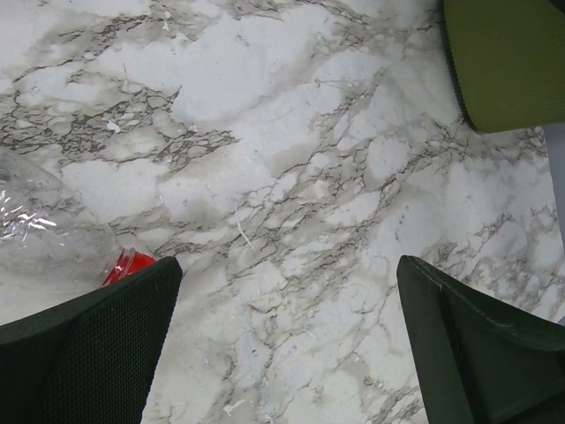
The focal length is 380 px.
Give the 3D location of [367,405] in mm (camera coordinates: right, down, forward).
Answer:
(85, 192, 370)

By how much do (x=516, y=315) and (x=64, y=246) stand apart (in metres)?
0.249

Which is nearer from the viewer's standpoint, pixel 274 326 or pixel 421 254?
pixel 274 326

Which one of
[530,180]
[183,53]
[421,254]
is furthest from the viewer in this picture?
[530,180]

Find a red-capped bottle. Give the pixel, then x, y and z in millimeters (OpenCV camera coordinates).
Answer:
(11, 222), at (-157, 6, 231)

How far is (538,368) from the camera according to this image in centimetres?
5.9

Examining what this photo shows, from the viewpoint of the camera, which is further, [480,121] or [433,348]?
[480,121]

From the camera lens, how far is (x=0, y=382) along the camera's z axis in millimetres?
64

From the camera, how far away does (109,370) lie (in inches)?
3.87

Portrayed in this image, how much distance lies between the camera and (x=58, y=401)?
0.258 feet

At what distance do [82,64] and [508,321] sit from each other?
278 millimetres

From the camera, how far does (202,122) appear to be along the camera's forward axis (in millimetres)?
297

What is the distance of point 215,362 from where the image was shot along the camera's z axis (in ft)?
0.958

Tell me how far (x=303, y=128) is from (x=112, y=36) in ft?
0.532

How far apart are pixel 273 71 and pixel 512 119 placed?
0.303 m

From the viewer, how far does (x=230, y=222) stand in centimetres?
30.5

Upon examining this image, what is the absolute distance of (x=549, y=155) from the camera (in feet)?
2.080

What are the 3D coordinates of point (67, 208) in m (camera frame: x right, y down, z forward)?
(-0.135, -0.002, 0.248)
